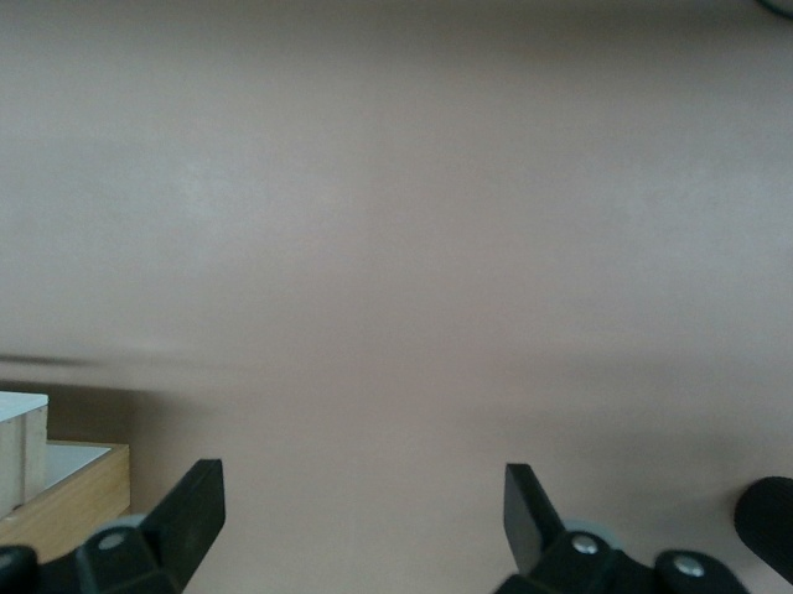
Prompt: The gripper needs to line up with the box located at [22, 411]; what side-to-side move does that take?
Response: 31.4 centimeters left

Prompt: I need the approach-axis distance from the fingertips to the box located at [22, 411].
Response: 24.5 centimeters

